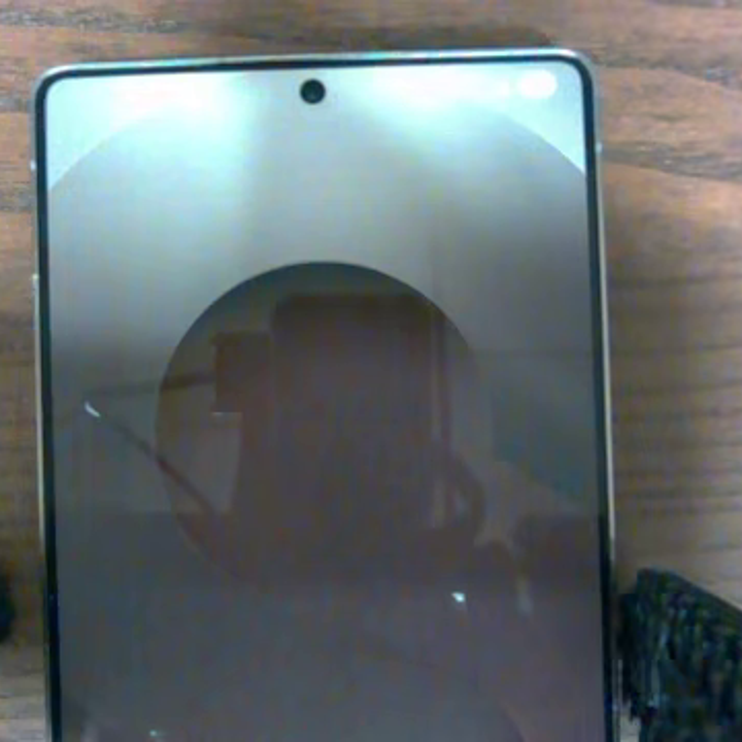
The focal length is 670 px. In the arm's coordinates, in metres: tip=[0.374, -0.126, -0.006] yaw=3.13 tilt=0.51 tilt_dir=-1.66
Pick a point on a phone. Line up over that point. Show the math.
Phone: at (322, 361)
Going straight down, the gripper lands at: (305, 609)
Gap right in the image ≈ 0.002 m
Gap up in the image ≈ 0.034 m
Image right, in the arm's axes = (cos(yaw), sin(yaw)) = (cos(3.13), sin(3.13)) = (-1.000, 0.012)
Image up, in the arm's axes = (-sin(yaw), cos(yaw)) = (-0.012, -1.000)
Move = gap right × image right + gap up × image up = 0.002 × (-1.000, 0.012) + 0.034 × (-0.012, -1.000) = (-0.002, -0.034) m
New position = tip + move = (0.374, -0.126) + (-0.002, -0.034) = (0.372, -0.160) m
Length of the move = √((-0.002)² + (-0.034)²) = 0.034 m
Lined up before the move (within 0.02 m)? 0.034 ≥ 0.02, so no
